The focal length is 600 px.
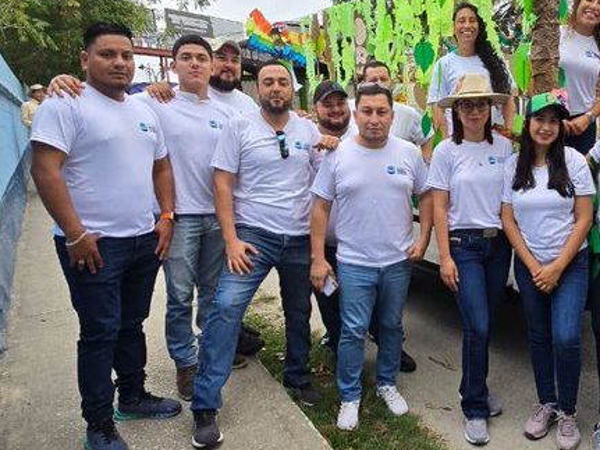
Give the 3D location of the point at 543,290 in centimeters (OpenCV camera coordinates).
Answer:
(109, 30, 253)

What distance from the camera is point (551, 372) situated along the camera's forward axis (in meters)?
2.68

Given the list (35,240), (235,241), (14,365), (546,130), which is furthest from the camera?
(35,240)

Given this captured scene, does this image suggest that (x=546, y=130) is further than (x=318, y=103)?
No

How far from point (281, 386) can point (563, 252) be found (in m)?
1.62

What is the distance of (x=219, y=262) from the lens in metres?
3.37

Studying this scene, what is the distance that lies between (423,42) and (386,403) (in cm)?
245

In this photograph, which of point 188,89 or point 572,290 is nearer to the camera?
point 572,290

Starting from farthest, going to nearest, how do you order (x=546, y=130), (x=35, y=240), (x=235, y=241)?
(x=35, y=240) → (x=235, y=241) → (x=546, y=130)

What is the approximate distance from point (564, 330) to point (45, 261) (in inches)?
211

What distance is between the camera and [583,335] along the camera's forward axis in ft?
12.0

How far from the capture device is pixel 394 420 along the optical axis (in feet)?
9.71

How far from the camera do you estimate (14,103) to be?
10223 millimetres

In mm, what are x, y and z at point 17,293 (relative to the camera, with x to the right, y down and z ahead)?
(-2179, 537, 5344)

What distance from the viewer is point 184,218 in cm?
325

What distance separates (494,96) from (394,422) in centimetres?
165

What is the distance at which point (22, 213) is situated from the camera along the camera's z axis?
29.9 feet

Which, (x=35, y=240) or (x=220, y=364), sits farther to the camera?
(x=35, y=240)

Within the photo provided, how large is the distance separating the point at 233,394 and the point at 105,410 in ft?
2.22

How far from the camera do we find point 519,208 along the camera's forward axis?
259 cm

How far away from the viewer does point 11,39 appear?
61.1ft

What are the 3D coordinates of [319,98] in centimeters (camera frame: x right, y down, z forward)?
(11, -67, 318)

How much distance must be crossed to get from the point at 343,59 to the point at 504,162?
134 inches
